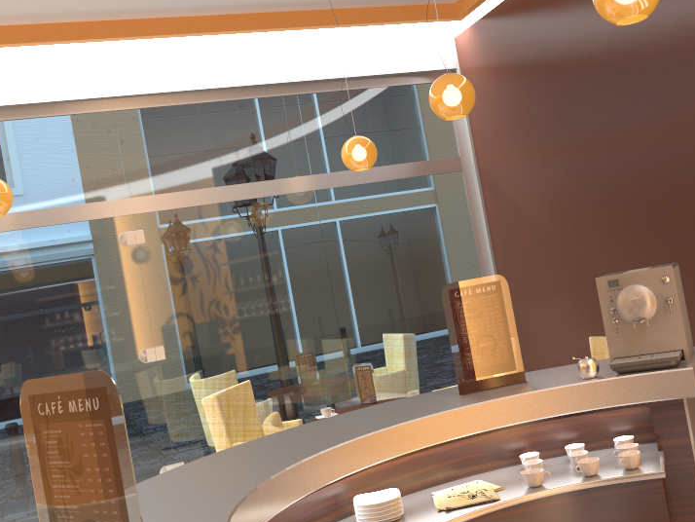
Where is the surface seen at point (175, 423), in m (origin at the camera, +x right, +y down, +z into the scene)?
(-1.45, 1.38, 7.42)

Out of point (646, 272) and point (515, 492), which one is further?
point (646, 272)

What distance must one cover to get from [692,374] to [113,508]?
7.10 feet

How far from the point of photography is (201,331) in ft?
24.8

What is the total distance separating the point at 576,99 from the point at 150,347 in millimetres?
4059

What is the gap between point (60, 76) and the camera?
7.29 m

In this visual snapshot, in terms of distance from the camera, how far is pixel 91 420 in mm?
1240

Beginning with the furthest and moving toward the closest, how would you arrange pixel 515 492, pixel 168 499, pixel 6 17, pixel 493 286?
pixel 6 17 → pixel 493 286 → pixel 515 492 → pixel 168 499

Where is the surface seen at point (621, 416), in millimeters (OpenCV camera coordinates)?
(993, 563, 3076)

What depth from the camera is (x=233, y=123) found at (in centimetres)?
780

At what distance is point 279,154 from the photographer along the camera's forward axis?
791 centimetres

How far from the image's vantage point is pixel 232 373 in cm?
761

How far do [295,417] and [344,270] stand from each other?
1404 millimetres

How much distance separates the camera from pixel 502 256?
8.25 meters

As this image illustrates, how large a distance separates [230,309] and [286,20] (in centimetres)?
255

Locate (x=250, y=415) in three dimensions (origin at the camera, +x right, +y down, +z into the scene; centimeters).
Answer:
(-71, 114, 642)

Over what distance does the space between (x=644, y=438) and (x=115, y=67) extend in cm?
579

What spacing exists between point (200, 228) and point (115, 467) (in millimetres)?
6510

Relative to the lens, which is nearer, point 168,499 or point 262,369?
point 168,499

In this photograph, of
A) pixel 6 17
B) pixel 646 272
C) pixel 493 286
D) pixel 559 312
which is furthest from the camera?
pixel 559 312

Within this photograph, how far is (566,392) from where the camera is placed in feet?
9.64

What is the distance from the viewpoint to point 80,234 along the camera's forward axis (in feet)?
24.0
